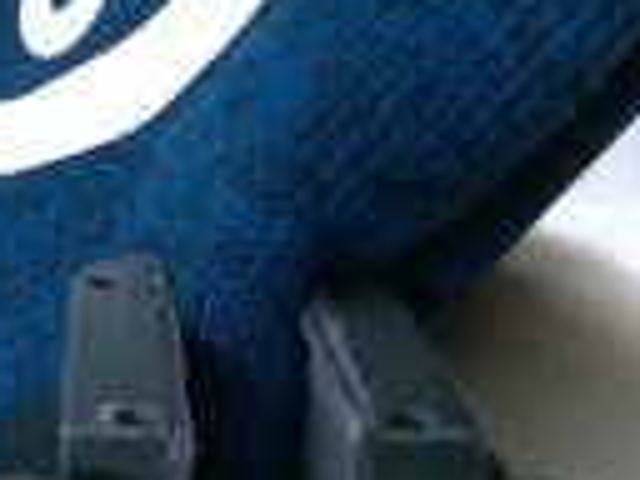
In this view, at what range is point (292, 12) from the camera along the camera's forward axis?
103 millimetres

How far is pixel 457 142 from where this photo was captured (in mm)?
96

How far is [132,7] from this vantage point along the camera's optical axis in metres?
0.133

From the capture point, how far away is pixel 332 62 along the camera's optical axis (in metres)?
0.097

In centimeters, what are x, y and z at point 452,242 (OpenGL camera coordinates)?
(1.2, 0.0, -11.0)

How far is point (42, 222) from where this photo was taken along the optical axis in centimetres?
13.4

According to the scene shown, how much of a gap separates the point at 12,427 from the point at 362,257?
0.113ft

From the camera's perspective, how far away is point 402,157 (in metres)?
0.095

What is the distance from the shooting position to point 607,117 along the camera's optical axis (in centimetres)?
10.4

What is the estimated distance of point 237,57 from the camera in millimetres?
107

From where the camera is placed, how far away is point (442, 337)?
0.152m

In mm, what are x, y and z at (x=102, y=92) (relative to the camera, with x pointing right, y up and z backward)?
(-27, 18, -132)

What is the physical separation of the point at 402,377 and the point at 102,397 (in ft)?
0.074

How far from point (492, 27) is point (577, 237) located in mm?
63

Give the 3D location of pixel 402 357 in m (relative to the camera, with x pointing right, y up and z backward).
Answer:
(0.006, -0.009, -0.087)
